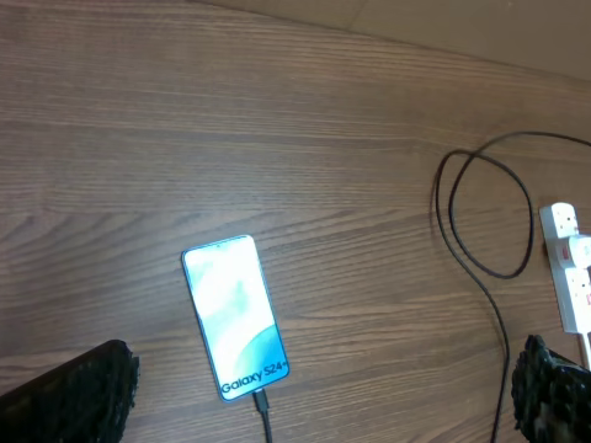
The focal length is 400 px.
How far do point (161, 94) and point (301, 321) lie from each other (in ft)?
0.962

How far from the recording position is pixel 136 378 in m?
0.104

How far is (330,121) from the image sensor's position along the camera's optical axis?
1.697ft

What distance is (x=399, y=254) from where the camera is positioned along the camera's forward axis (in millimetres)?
516

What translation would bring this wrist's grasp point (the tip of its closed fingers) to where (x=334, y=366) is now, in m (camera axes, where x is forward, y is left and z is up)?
(0.362, -0.037, -0.132)

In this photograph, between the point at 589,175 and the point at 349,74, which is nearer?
the point at 349,74

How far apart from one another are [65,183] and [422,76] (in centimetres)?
48.9

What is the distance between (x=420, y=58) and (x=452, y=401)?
1.623 feet

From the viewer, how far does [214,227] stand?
44.0 centimetres

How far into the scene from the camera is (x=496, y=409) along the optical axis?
0.524 m

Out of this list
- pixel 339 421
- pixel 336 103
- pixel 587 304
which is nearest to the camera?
pixel 339 421

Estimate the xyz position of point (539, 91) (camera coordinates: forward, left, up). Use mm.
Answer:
(689, -447, 238)

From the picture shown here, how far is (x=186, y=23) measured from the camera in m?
0.473

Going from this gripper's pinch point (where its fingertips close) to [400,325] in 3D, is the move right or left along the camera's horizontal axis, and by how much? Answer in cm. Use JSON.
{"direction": "right", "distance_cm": 12.6}

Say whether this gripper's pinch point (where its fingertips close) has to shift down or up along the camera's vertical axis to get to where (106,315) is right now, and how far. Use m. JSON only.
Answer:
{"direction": "down", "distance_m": 0.054}

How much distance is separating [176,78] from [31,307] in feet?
0.884

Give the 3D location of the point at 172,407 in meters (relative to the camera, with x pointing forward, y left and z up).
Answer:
(0.394, 0.117, -0.179)

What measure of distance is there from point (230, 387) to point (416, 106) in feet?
1.465

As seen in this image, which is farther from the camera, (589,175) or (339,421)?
(589,175)

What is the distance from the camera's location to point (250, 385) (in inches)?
16.29

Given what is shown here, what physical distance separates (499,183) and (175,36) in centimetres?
50.1

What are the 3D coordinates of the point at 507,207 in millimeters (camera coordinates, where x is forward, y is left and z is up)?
(603, -336, 23)

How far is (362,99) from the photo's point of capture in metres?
0.542

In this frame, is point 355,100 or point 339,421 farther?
point 355,100

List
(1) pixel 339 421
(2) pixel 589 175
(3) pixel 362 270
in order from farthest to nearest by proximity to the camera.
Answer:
1. (2) pixel 589 175
2. (3) pixel 362 270
3. (1) pixel 339 421

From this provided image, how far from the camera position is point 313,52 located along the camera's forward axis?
0.529 m

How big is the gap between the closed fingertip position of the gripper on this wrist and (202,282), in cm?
34.0
